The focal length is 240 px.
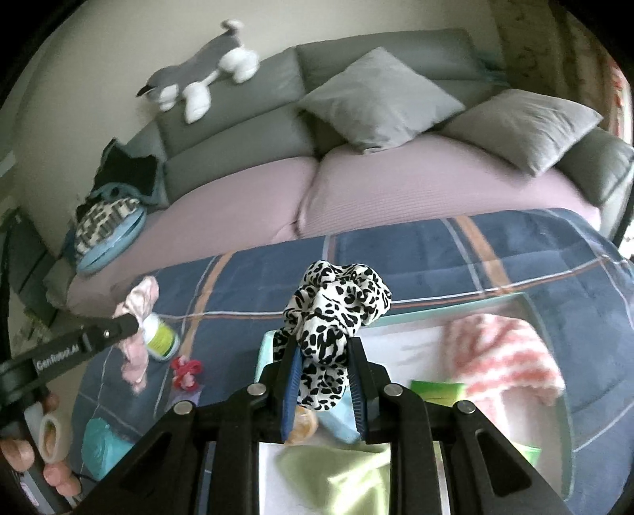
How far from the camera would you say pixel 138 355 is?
0.145 meters

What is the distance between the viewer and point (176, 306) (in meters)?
0.386

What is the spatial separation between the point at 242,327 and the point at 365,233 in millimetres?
233

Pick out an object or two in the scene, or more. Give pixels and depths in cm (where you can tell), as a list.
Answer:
- black-and-white leopard scrunchie (337,309): 12.2 cm
- teal yarn ball (99,444)
- small red scrunchie (186,370): 26.0 cm
- plush dog (202,79)
- pink striped fuzzy cloth (511,357): 15.1 cm
- white tray (416,341): 23.2 cm

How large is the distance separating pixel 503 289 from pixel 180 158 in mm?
1269

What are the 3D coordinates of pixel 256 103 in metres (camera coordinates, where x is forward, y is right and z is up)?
(0.781, -0.267, 0.723)

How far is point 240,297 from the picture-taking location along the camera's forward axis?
35.1cm

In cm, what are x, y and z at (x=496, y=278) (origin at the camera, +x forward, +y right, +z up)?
(24.9, 22.0, 0.2)

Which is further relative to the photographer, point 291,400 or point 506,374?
point 506,374

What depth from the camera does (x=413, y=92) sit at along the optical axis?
1.735ft

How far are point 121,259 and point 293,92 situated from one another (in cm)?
96.1

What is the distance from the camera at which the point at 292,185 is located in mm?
659

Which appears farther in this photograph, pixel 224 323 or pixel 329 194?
pixel 329 194

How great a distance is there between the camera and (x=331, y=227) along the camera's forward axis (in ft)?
1.460

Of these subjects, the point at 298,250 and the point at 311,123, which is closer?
the point at 298,250

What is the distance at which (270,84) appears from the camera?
2.434ft

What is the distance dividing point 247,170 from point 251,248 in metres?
0.561

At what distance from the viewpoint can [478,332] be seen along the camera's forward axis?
19.1 cm
